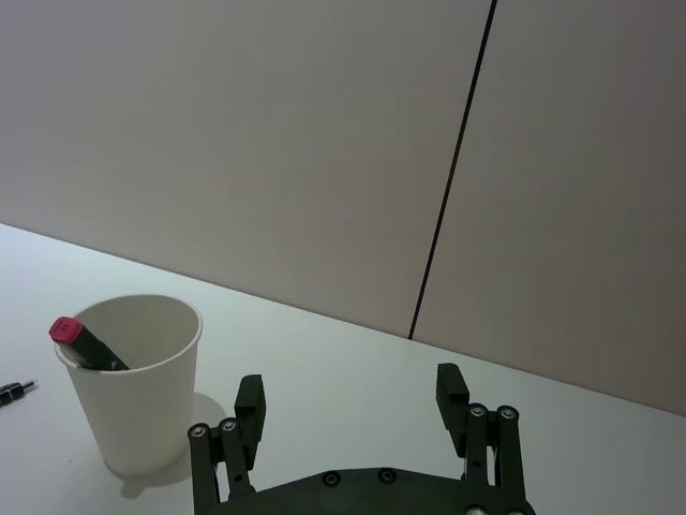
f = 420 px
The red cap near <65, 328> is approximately 0.017 m in width.
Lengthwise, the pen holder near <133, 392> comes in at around 0.157 m.
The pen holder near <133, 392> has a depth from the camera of 0.313 m.
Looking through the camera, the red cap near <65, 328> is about 0.273 m away.
